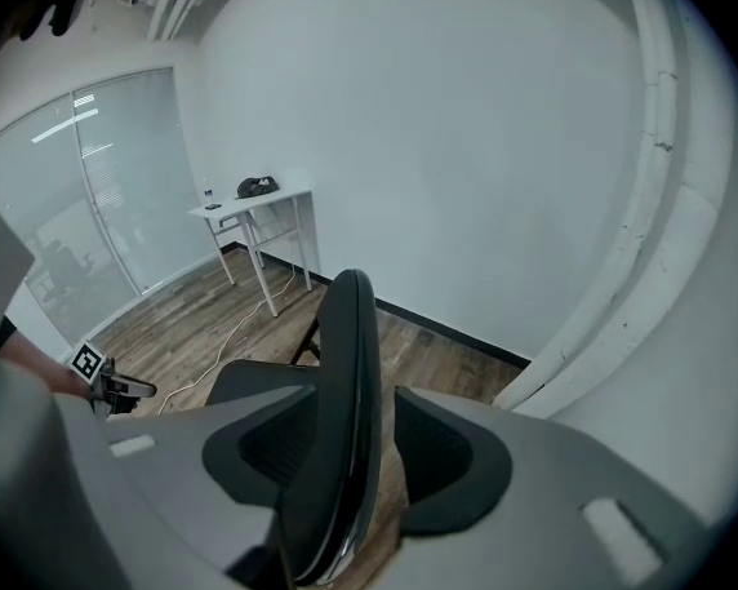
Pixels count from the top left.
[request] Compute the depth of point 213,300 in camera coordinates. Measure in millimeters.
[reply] 1455 mm
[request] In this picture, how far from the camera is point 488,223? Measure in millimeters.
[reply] 735 mm
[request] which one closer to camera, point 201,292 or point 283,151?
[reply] point 283,151
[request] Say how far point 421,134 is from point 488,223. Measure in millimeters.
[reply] 466 mm
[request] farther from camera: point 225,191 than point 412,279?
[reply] yes
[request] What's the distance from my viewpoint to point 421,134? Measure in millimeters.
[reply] 669 mm
